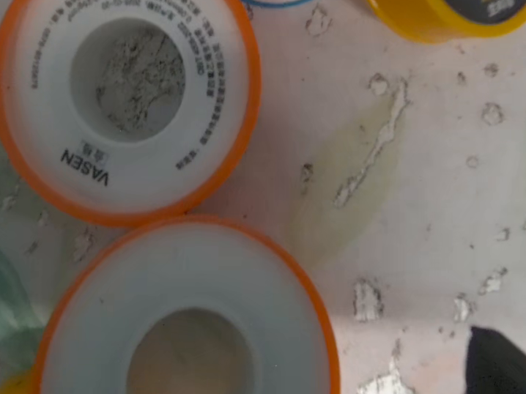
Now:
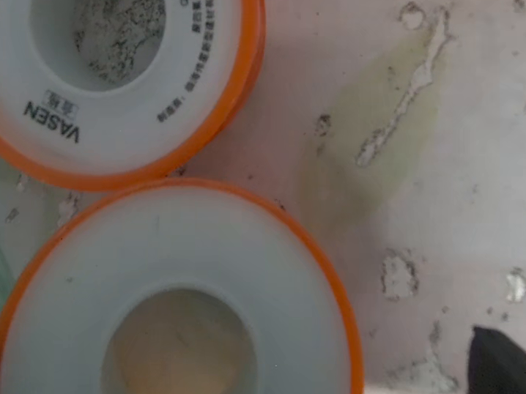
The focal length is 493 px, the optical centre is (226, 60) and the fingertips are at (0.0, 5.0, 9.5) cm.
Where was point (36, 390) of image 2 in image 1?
out of view
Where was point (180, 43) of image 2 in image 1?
[196, 105]
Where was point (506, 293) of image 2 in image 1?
[453, 314]
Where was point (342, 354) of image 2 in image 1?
[324, 367]
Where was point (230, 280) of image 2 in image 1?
[235, 302]
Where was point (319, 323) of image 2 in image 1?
[306, 340]
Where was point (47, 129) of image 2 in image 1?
[80, 174]
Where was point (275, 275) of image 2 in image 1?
[274, 296]
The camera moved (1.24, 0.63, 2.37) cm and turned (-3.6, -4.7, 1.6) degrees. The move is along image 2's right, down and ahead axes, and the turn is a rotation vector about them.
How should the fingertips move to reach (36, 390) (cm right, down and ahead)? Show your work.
In image 1: out of view, so can't triangulate
Depth: about 8.7 cm
Right of the camera: about -3.3 cm
Down from the camera: about 5.4 cm
Offset = (right, down, depth) - fingertips = (-3.3, 5.4, 8.7) - (0.0, 5.0, 9.5) = (-3.3, 0.4, -0.8) cm
If I closed now, would that point be between the fingertips? maybe
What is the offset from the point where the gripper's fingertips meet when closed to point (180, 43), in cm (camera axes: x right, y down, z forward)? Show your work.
In image 1: (196, 105)
Lens distortion: small
Without the rotation = (196, 105) rotated by (3.6, 4.7, -1.6) degrees = (237, 74)
Disparity in x = 237 - 180 = 57 px
Pixels from centre = 237 - 226 = 11 px
Depth = (focal length * move right - pixels from centre * move ahead) / disparity = (493 * 1.24 - 11 * 2.37) / 57 = (611.32 - 26.07) / 57 = 585.25 / 57 = 10.3 cm
Right of the camera = (x - centre x) * depth / focal length = (180 - 226) * 10.3 / 493 = -1.0 cm
Down from the camera = (y - centre y) * depth / focal length = (43 - 60) * 10.3 / 493 = -0.4 cm
Offset = (right, down, depth) - fingertips = (-1.0, -0.4, 10.3) - (0.0, 5.0, 9.5) = (-1.0, -5.4, 0.8) cm
If I closed now, would that point be between the fingertips? no
